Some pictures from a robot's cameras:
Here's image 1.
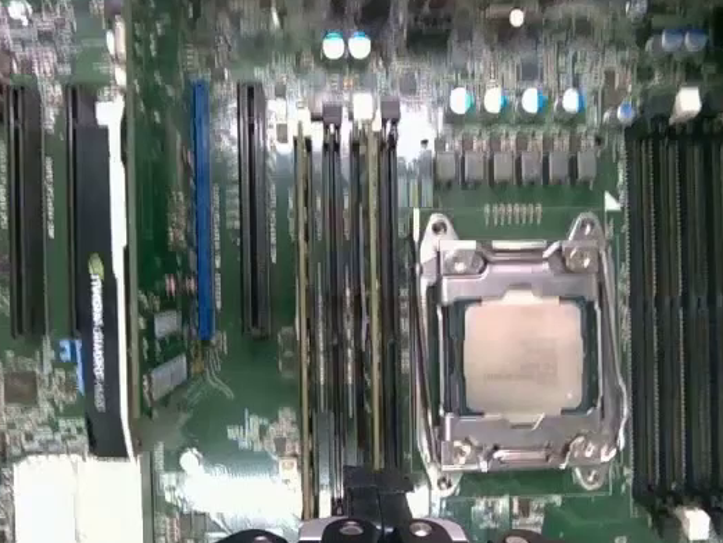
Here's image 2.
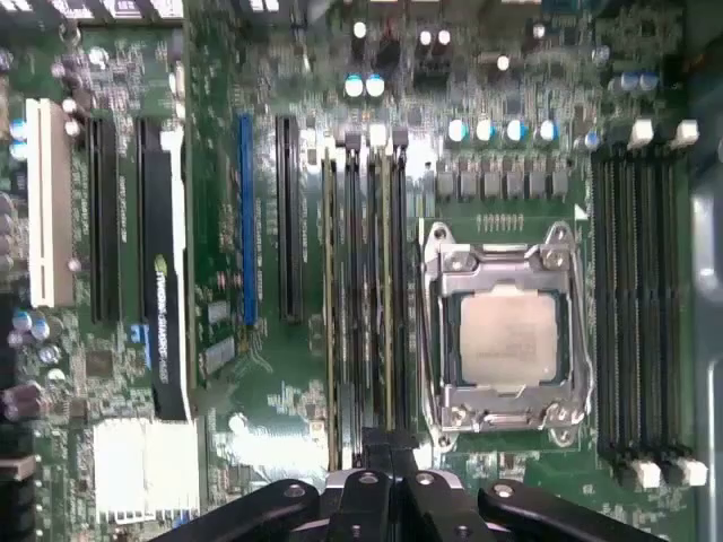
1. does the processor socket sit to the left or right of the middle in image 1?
Right
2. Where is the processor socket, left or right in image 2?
Right
